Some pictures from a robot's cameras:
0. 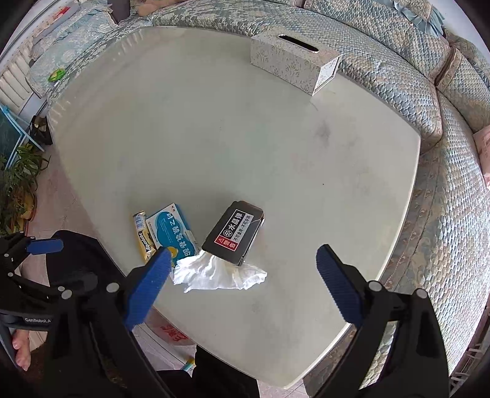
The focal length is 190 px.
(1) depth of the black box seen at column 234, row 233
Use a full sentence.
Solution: The estimated depth of the black box seen at column 234, row 233 from the camera is 24.0 cm.
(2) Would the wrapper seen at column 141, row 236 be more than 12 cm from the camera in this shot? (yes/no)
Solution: Yes
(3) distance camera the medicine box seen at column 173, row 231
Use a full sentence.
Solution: The distance from the camera to the medicine box seen at column 173, row 231 is 27.4 cm.
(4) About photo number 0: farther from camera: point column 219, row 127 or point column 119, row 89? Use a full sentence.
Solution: Between point column 219, row 127 and point column 119, row 89, the one lying at greater depth is point column 119, row 89.
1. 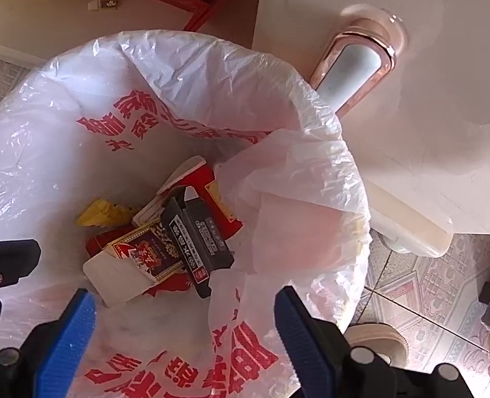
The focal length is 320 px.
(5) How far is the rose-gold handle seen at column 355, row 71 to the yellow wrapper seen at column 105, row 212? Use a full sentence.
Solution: Measured point to point, the rose-gold handle seen at column 355, row 71 and the yellow wrapper seen at column 105, row 212 are 26.5 cm apart.
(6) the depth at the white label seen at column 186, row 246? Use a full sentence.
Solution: The white label seen at column 186, row 246 sits 30.8 cm from the camera.
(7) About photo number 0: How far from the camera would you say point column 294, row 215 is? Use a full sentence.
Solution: Point column 294, row 215 has a depth from the camera of 29.6 cm.
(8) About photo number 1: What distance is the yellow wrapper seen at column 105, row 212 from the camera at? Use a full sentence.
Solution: The camera is separated from the yellow wrapper seen at column 105, row 212 by 30.2 cm.
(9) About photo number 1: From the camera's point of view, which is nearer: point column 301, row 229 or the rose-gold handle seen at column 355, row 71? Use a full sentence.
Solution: Between the rose-gold handle seen at column 355, row 71 and point column 301, row 229, the nearer to the camera turns out to be the rose-gold handle seen at column 355, row 71.
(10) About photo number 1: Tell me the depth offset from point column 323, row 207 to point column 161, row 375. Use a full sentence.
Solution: The depth offset of point column 161, row 375 relative to point column 323, row 207 is 2.9 cm.
